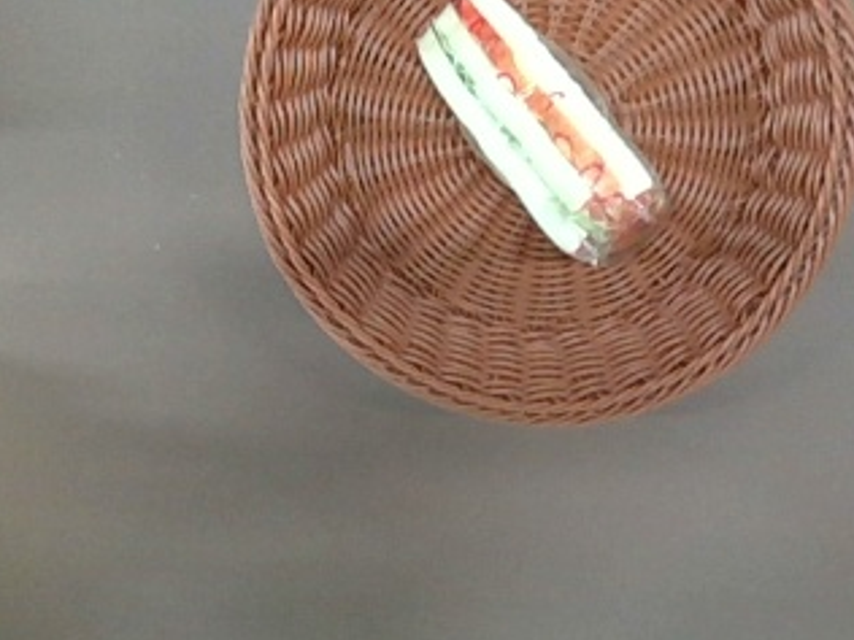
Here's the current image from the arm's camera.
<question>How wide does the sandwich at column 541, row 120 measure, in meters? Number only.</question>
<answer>0.053</answer>
